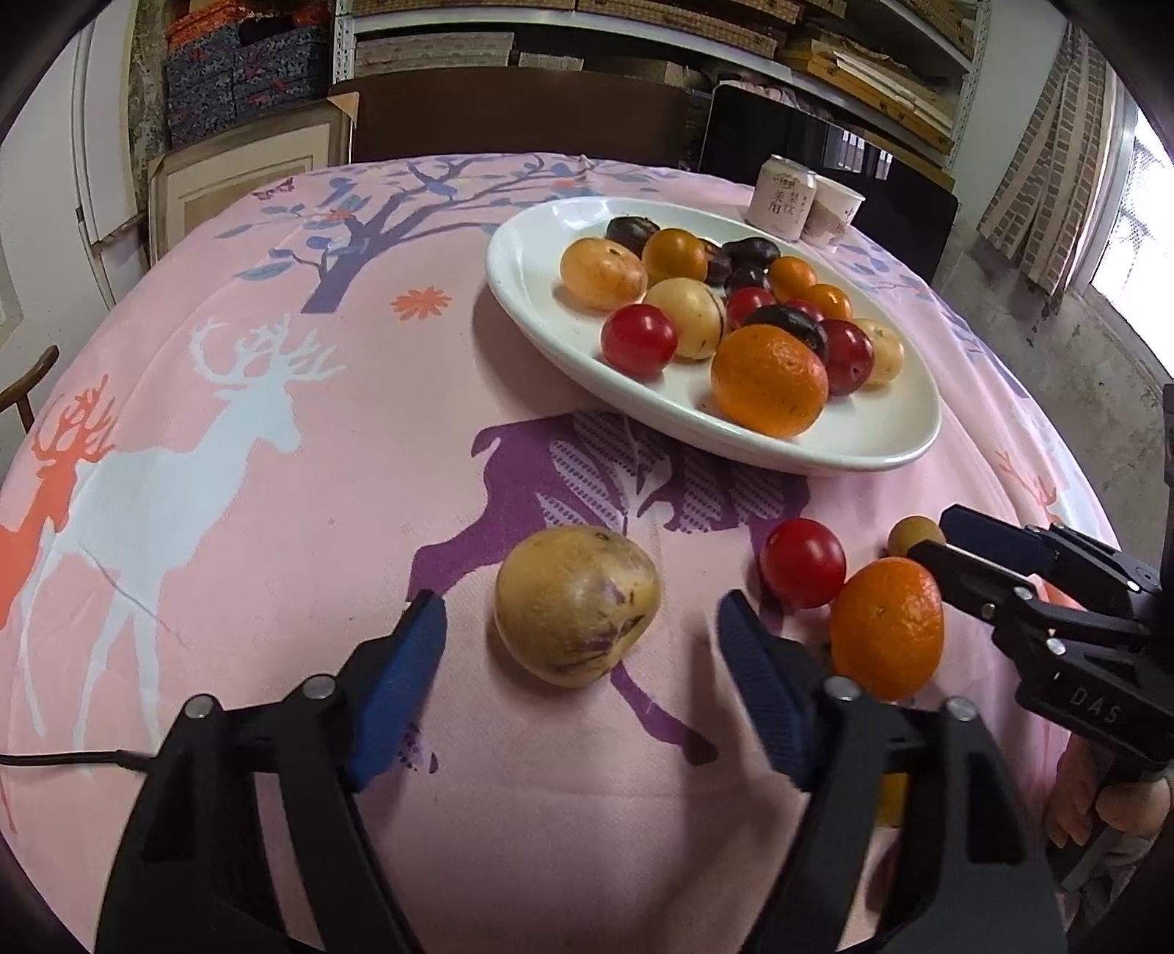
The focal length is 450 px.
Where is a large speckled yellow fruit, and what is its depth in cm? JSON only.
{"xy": [577, 594], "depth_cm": 9.4}
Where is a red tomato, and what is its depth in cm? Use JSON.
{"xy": [800, 561], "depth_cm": 12.6}
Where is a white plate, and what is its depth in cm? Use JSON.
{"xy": [886, 428], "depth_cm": 18.9}
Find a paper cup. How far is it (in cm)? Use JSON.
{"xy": [833, 210], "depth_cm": 37.9}
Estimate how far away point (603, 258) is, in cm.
19.6
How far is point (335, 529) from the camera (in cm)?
13.2
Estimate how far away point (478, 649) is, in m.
0.117
